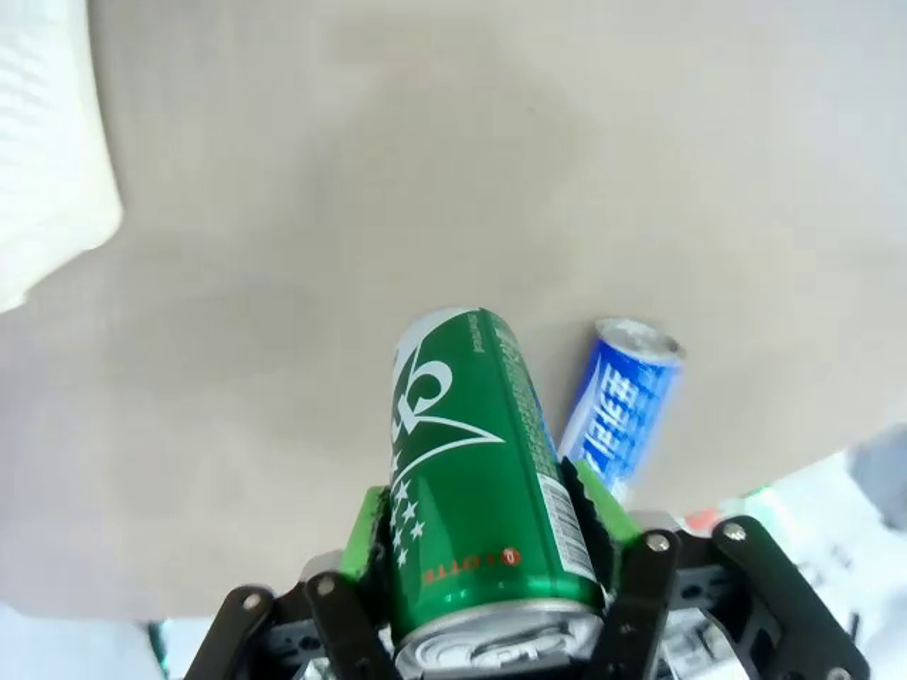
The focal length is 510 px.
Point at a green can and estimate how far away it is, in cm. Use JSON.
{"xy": [496, 587], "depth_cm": 8.9}
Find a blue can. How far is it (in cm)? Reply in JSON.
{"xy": [634, 364], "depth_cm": 26.9}
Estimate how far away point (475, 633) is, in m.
0.09
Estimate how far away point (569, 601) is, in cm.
8.9
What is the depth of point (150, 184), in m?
0.23
